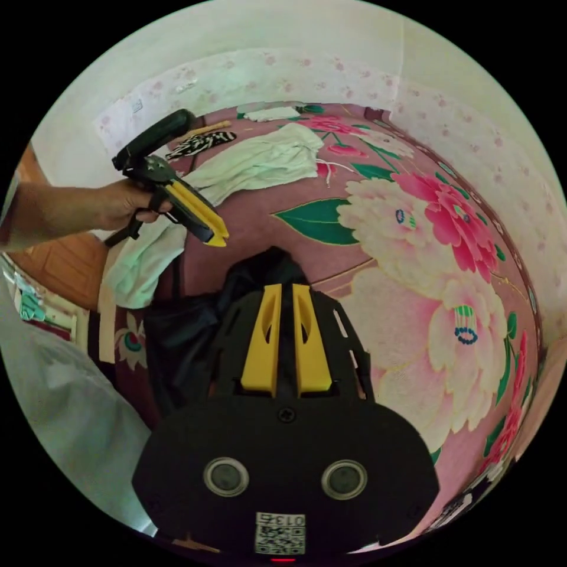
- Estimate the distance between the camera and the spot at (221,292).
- ~272 mm
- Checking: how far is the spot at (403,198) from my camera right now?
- ~449 mm
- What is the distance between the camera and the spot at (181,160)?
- ~607 mm
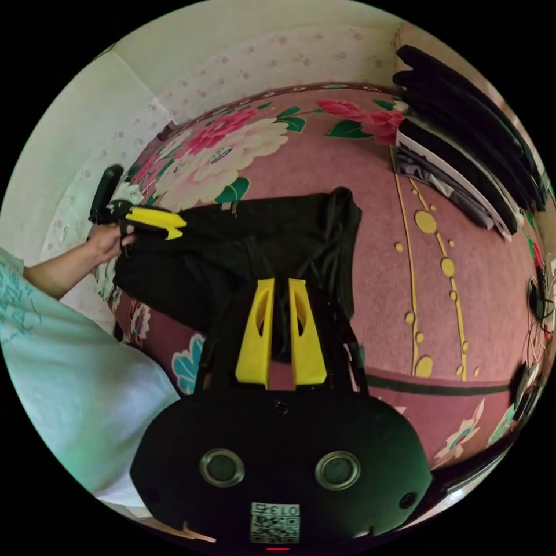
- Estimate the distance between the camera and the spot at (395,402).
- ~187 mm
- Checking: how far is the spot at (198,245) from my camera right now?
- ~398 mm
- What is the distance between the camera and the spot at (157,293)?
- ~401 mm
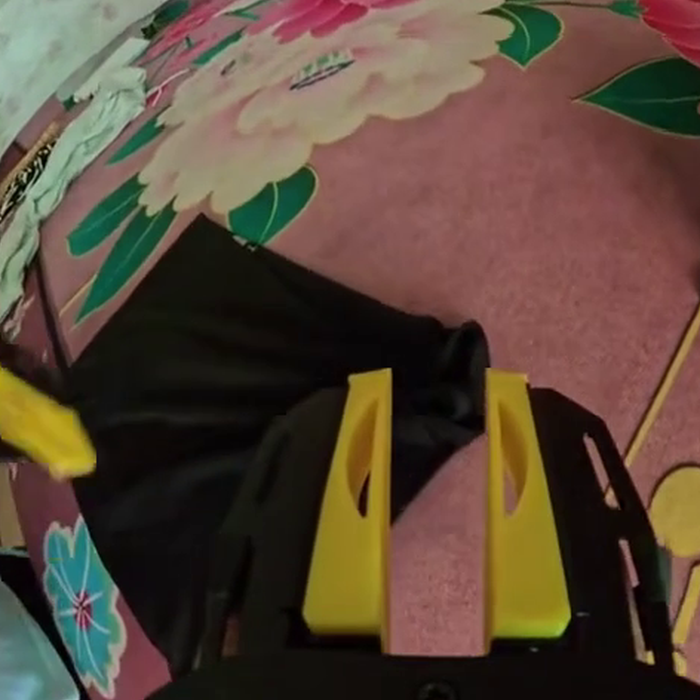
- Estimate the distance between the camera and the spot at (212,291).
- ~461 mm
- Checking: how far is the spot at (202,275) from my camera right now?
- ~484 mm
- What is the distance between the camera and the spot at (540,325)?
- ~300 mm
